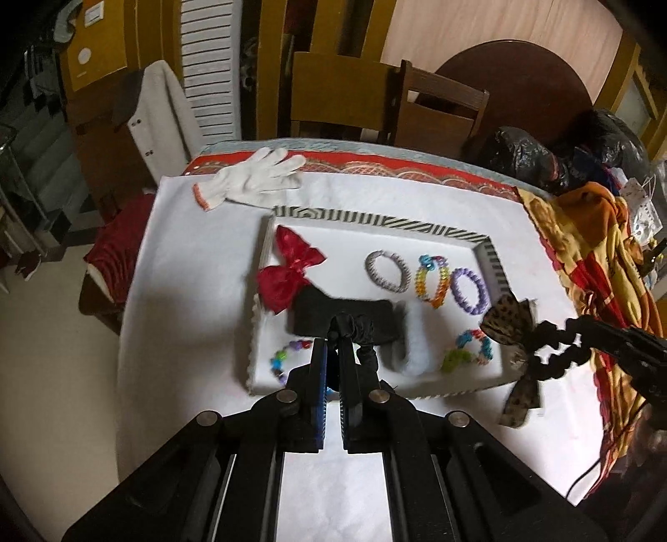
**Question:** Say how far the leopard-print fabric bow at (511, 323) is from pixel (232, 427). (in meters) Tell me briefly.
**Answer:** Best guess: 0.231m.

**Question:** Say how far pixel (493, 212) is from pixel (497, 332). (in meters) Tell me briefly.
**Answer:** Best guess: 0.376m.

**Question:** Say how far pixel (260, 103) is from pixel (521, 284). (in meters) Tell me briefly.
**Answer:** Best guess: 0.982m.

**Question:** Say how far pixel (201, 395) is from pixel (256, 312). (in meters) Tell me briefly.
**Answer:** Best guess: 0.107m.

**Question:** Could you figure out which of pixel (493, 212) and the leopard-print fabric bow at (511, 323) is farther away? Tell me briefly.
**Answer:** Pixel (493, 212), it's more distant.

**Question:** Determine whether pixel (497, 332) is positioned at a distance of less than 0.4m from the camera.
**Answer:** yes

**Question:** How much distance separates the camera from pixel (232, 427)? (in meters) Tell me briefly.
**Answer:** Roughly 0.069m.

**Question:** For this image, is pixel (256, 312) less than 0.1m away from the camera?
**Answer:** no

